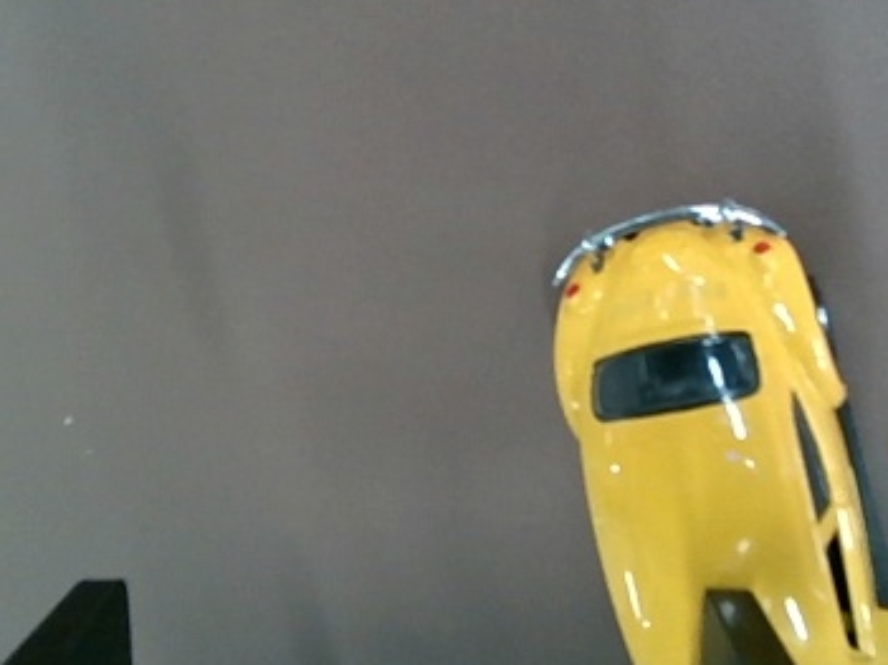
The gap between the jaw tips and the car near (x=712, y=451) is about 5.5 cm.
